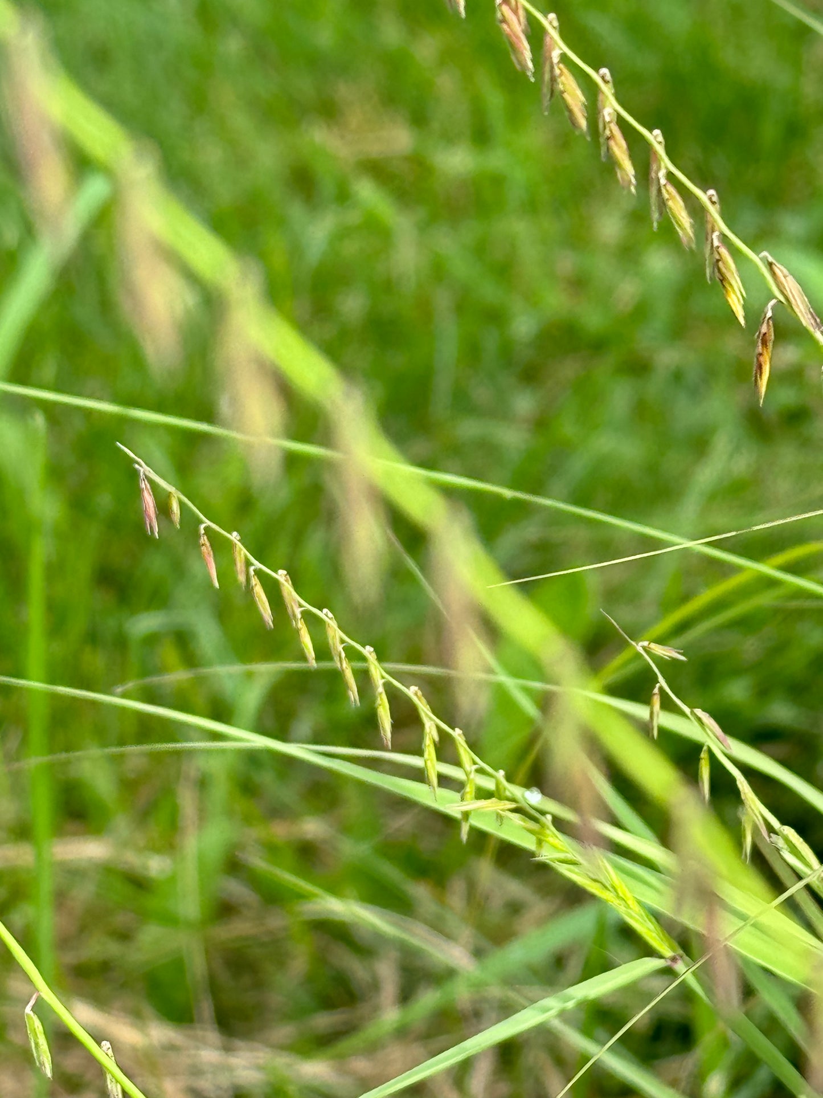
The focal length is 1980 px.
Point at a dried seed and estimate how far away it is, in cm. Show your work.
Pixel: (764, 350)
Edges: (761, 406), (773, 298)
Span in the image = sqrt((773 - 761)**2 + (406 - 298)**2) = 109 px
True span ~ 1.0 cm
Depth = focal length * true span / span in the image = 1980 * 1.0 / 109 = 18.2 cm
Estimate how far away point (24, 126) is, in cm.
13.6
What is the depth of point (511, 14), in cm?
16.9
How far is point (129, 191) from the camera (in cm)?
13.5
